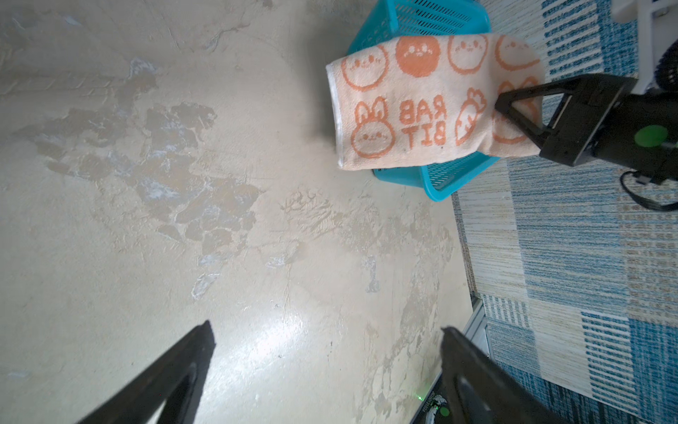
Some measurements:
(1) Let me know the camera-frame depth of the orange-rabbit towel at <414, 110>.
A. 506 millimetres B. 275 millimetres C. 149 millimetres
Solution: B.
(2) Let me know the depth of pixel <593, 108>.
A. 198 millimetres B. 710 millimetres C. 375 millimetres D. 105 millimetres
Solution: A.
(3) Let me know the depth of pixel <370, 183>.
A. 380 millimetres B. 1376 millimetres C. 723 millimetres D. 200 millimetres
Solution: A.
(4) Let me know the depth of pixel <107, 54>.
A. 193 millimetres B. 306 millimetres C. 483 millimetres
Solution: A.
